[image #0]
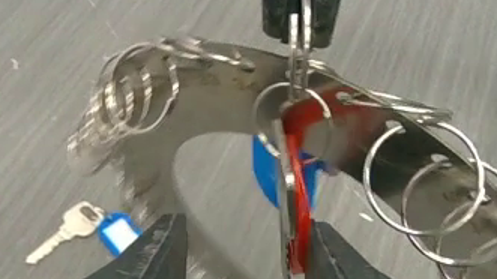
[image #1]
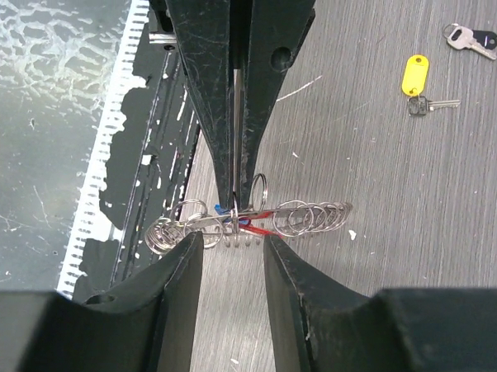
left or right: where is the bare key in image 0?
left
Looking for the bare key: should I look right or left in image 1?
right
